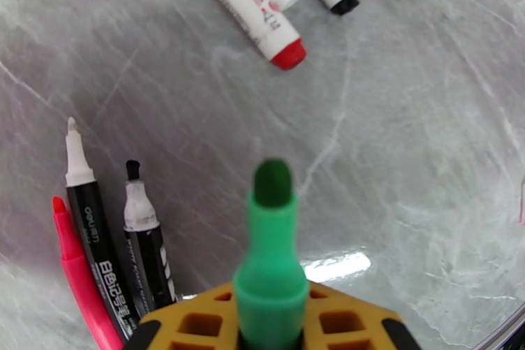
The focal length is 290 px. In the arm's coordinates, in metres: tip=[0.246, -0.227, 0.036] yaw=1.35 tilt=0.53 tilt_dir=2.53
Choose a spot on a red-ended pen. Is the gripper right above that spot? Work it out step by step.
Red-ended pen: pixel (72, 259)
Spot straight below the gripper: (261, 256)
Gap right in the image ≈ -0.083 m
Gap up in the image ≈ 0.001 m
Image right, in the arm's axes = (cos(yaw), sin(yaw)) = (cos(1.35), sin(1.35)) = (0.219, 0.976)
Image up, in the arm's axes = (-sin(yaw), cos(yaw)) = (-0.976, 0.219)
Move = gap right × image right + gap up × image up = -0.083 × (0.219, 0.976) + 0.001 × (-0.976, 0.219) = (-0.019, -0.081) m
Goal = tip + move = (0.246, -0.227) + (-0.019, -0.081) = (0.227, -0.308) m
Distance to move = √((-0.019)² + (-0.081)²) = 0.083 m
Lined up (within 0.02 m)? 0.083 ≥ 0.02, so no
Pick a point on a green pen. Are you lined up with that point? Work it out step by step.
Green pen: pixel (270, 284)
Spot straight below the gripper: (261, 256)
Gap right in the image ≈ -0.012 m (measured parallel to the ground, though from here the point appears right of the landing spot)
Gap up in the image ≈ 0.023 m (measured parallel to the ground, though from here the point appears below the landing spot)
Image right, in the arm's axes = (cos(yaw), sin(yaw)) = (cos(1.35), sin(1.35)) = (0.219, 0.976)
Image up, in the arm's axes = (-sin(yaw), cos(yaw)) = (-0.976, 0.219)
Move = gap right × image right + gap up × image up = -0.012 × (0.219, 0.976) + 0.023 × (-0.976, 0.219) = (-0.025, -0.007) m
Goal = tip + move = (0.246, -0.227) + (-0.025, -0.007) = (0.221, -0.234) m
Distance to move = √((-0.025)² + (-0.007)²) = 0.026 m
Lined up (within 0.02 m)? 0.026 ≥ 0.02, so no
